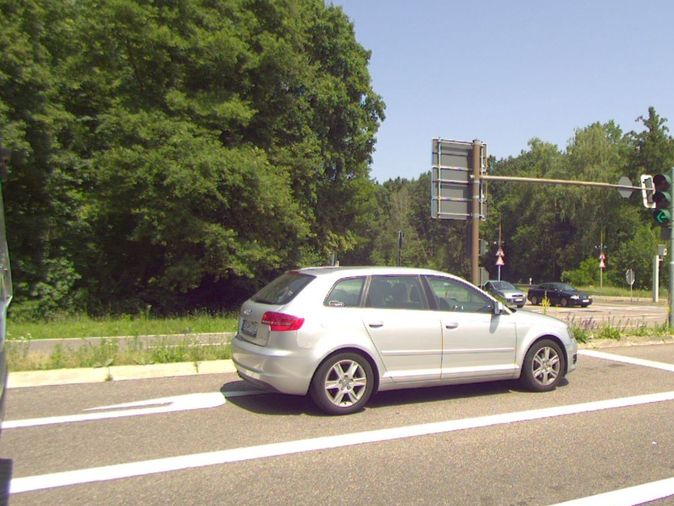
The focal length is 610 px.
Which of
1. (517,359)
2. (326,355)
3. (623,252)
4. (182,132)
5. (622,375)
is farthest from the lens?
(623,252)

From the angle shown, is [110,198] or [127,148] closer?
[127,148]

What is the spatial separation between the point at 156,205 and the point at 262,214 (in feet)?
15.6

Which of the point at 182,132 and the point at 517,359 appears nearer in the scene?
the point at 517,359

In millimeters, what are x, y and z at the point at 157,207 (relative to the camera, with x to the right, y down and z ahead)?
(-5895, -1442, 21573)

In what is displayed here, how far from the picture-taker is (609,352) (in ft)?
31.3

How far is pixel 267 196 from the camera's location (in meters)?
23.6

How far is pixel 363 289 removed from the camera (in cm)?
665

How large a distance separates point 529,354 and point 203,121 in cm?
1877

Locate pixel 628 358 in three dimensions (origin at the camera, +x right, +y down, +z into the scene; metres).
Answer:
(4.47, 1.57, 8.87)

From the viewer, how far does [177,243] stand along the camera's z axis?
78.8 ft

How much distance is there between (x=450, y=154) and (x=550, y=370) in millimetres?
17076

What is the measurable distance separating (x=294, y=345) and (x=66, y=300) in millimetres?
20341

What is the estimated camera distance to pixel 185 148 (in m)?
21.2

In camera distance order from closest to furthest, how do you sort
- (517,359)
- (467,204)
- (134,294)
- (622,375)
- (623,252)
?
(517,359), (622,375), (467,204), (134,294), (623,252)

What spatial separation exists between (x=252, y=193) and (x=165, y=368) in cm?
1516

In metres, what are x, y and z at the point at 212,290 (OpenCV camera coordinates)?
(-6.54, 1.94, 34.13)

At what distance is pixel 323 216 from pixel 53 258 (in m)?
13.7

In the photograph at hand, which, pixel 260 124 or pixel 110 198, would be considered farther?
pixel 260 124

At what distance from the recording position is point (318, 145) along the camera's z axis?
31.0 metres

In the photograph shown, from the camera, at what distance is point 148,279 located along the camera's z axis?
86.6 feet

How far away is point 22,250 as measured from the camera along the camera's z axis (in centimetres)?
2257

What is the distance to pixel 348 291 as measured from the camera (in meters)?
6.57
